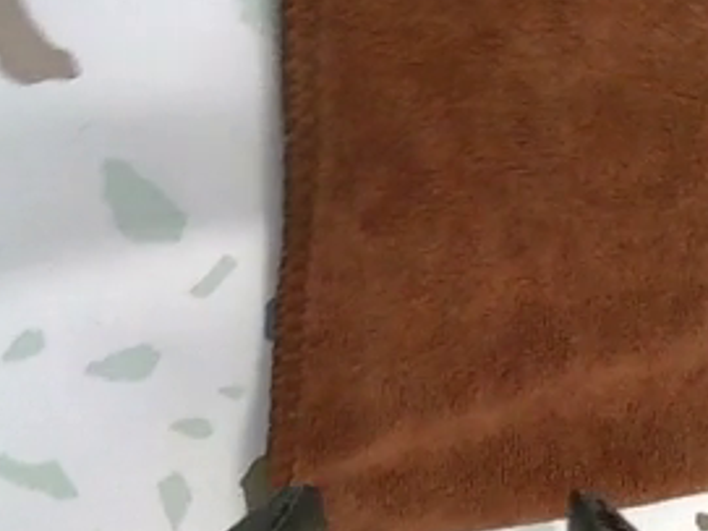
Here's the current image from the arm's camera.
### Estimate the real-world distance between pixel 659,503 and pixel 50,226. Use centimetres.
17.1 cm

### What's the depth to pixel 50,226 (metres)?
0.193 m

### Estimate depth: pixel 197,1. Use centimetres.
18.2 cm

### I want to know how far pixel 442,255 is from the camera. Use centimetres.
21.0 cm

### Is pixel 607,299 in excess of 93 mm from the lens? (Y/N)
Y

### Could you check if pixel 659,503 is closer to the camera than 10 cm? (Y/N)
N

